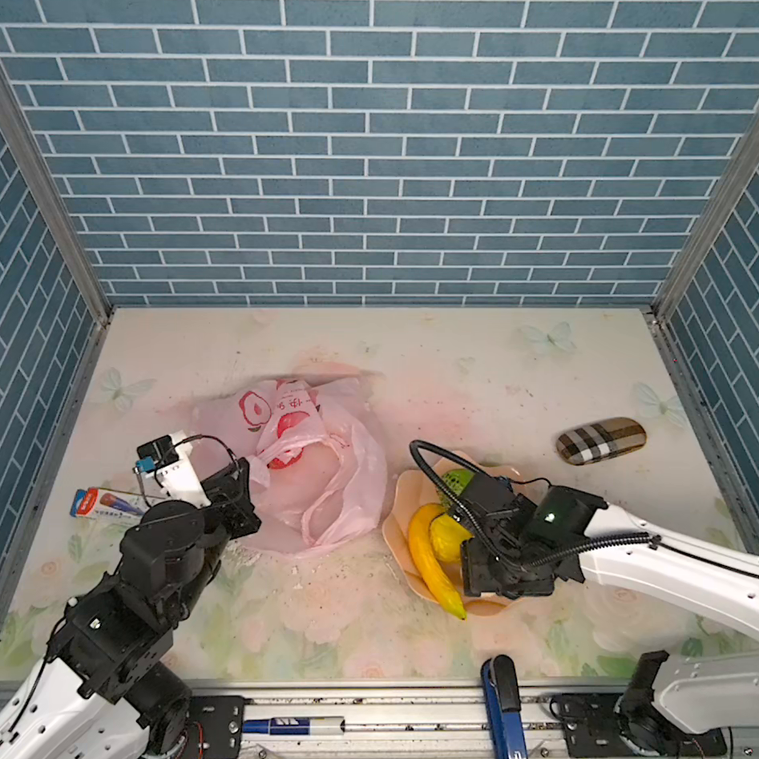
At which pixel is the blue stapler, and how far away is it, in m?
(500, 672), 0.764 m
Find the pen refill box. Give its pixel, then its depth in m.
(84, 501), 0.942 m
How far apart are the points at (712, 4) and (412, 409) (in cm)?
75.2
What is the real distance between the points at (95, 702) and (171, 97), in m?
0.83
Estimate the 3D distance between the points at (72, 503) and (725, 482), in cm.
110.6
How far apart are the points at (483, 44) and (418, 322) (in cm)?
52.8
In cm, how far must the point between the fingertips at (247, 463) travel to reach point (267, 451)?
11.7
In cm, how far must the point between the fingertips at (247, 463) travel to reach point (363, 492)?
19.1
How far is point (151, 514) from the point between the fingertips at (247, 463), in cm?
20.4
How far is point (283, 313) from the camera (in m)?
1.24
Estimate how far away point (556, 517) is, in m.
0.58
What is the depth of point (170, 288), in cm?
124.1
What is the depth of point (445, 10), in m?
0.83
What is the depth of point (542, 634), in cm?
83.3
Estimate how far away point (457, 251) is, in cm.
116.2
